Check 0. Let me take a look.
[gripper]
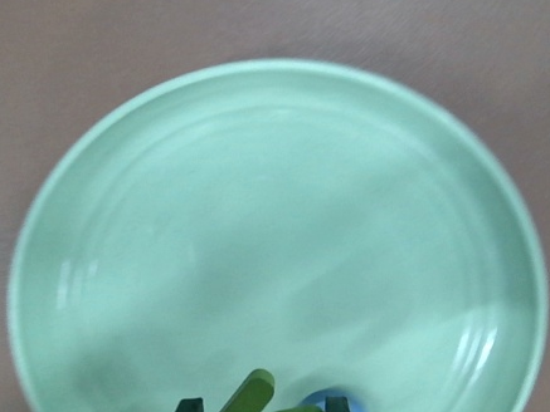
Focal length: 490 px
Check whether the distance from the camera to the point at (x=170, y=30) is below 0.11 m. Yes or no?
no

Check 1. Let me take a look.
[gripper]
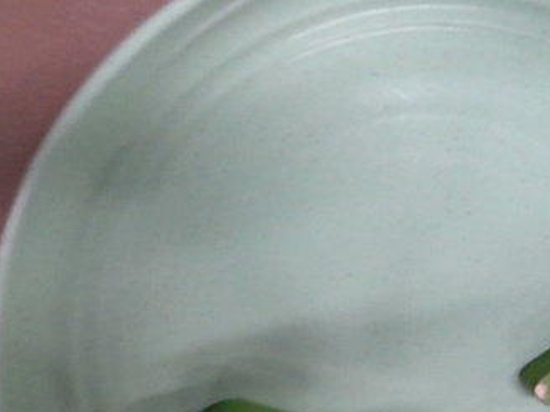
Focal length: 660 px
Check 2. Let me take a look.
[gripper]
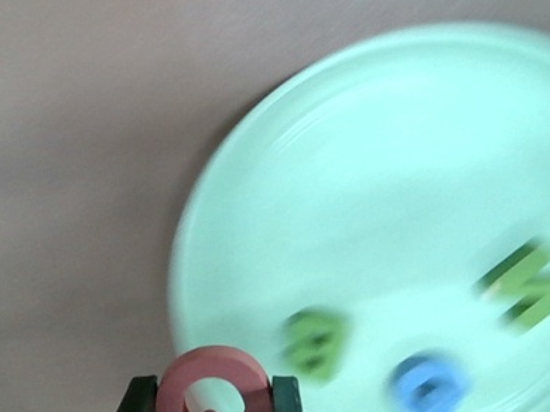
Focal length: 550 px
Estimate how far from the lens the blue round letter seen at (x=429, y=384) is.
roughly 0.243 m

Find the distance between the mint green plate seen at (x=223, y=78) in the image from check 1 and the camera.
roughly 0.146 m

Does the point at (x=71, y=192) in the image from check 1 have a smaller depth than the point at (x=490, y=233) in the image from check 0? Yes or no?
yes

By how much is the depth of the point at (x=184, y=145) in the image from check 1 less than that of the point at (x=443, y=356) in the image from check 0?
0.047 m

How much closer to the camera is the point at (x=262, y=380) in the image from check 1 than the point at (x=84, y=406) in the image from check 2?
0.086 m

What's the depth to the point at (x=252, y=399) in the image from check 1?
roughly 0.165 m

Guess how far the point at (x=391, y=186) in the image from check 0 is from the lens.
roughly 0.186 m

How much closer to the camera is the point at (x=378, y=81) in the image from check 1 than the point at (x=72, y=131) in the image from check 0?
0.042 m

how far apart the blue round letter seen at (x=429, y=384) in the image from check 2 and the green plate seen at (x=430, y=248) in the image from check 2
roughly 0.062 m

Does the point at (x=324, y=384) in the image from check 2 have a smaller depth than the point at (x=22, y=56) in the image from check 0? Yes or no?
no

